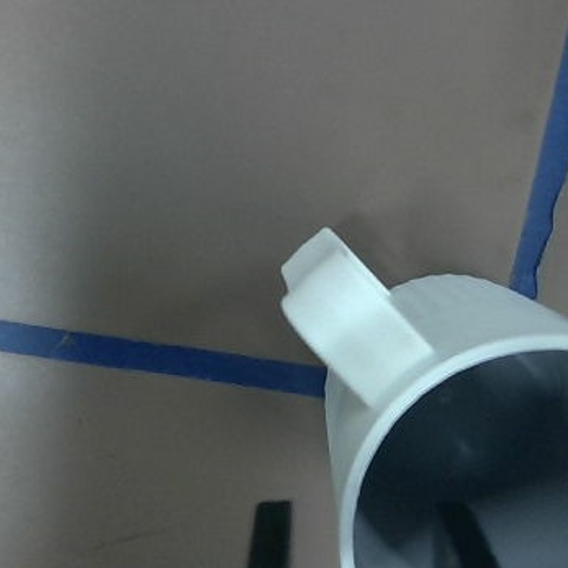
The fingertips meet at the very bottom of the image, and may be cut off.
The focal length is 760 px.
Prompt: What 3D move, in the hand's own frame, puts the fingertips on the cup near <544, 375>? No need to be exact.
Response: right 3 inches, up 1 inch, forward 3 inches

